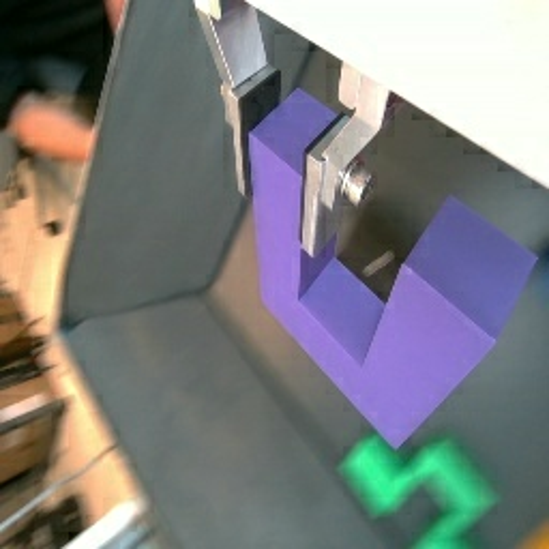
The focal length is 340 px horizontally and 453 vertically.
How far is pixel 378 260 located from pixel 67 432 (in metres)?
1.29

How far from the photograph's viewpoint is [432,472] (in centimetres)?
36.1

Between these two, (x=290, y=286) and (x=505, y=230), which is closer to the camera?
(x=290, y=286)

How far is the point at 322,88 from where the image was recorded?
0.42 meters

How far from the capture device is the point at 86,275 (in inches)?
19.96

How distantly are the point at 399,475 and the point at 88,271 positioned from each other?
0.47 meters

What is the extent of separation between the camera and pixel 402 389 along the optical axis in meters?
0.14

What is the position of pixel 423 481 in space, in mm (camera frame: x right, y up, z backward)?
(184, -185, -395)

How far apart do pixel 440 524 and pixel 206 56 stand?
0.49 meters

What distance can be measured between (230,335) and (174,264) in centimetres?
11.9

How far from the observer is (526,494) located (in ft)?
1.13

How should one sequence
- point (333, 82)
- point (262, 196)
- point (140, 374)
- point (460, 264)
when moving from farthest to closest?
1. point (140, 374)
2. point (333, 82)
3. point (262, 196)
4. point (460, 264)

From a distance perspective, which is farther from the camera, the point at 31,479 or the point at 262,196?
the point at 31,479

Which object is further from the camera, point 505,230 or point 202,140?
point 202,140

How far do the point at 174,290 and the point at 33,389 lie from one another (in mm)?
1443

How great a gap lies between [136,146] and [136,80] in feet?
0.21

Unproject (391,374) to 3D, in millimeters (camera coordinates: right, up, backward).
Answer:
(53, -33, -145)

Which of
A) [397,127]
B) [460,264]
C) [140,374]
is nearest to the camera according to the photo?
[460,264]

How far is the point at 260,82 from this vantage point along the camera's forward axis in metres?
0.13

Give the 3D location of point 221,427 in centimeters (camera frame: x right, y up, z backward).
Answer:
(-6.5, -16.2, -46.8)

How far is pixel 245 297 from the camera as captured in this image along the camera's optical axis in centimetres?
51.2

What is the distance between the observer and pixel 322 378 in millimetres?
454

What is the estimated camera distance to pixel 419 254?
107 mm
